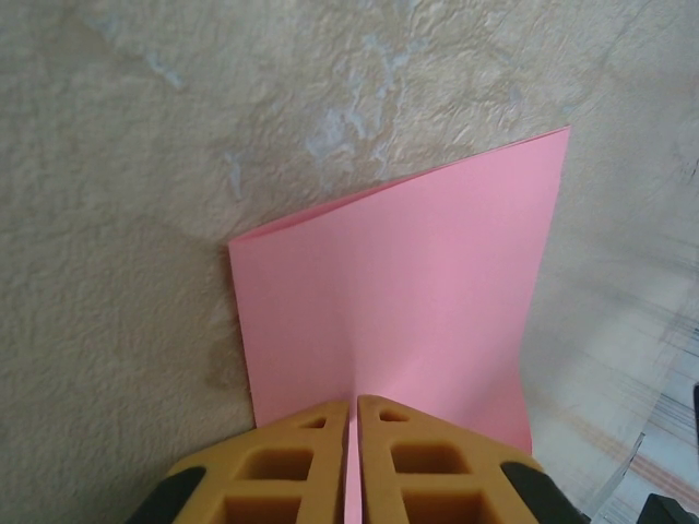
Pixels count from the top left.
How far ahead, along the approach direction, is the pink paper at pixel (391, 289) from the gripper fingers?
7 mm.
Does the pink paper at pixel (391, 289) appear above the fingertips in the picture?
Yes.
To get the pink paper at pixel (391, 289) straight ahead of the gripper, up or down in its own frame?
Up.
